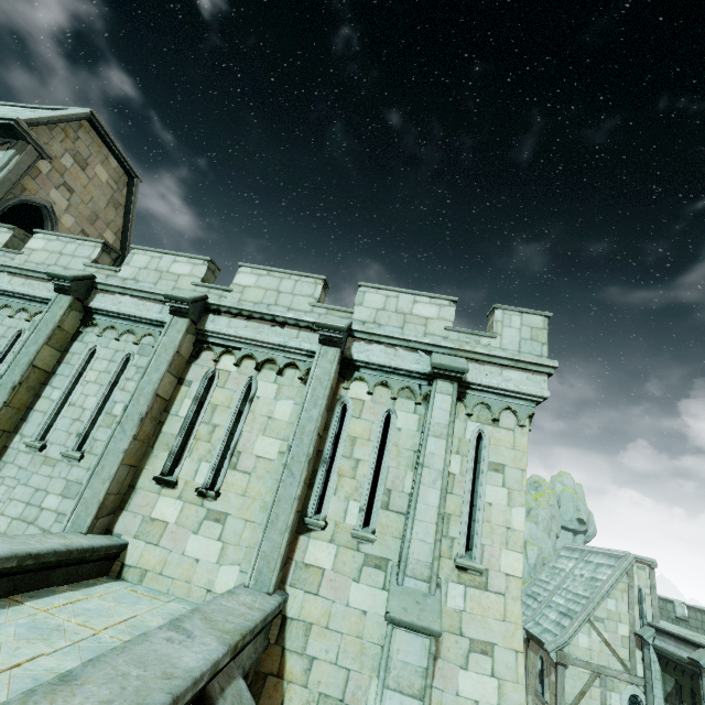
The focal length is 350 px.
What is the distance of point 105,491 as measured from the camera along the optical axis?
6.69 m

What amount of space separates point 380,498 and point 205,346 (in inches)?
209

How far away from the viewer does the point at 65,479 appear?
7.38 meters

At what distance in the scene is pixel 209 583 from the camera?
6398 mm

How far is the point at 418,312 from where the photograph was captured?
829 centimetres

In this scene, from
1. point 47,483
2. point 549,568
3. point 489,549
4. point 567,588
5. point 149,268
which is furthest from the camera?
point 549,568

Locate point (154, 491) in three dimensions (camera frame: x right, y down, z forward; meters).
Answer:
(-4.04, 2.85, 7.20)

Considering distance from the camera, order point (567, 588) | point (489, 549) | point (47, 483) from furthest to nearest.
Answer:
point (567, 588)
point (47, 483)
point (489, 549)

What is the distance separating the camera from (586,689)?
19016mm

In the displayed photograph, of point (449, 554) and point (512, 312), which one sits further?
point (512, 312)

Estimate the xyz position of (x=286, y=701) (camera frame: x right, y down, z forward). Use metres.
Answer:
(-1.04, 5.52, 5.58)

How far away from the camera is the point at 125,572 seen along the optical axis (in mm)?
6543

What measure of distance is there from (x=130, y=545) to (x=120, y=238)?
49.8ft

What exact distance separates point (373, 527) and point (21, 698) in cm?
517

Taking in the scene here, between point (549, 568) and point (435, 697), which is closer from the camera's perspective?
point (435, 697)

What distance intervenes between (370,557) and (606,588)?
2265cm

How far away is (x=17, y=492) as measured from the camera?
24.0 feet

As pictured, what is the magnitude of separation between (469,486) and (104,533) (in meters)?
7.17

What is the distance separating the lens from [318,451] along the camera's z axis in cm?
734

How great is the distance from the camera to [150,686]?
2.73 meters

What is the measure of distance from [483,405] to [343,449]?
3110mm

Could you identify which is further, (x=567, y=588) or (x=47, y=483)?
(x=567, y=588)

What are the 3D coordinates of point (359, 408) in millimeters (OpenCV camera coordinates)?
(156, 1210, 7668)
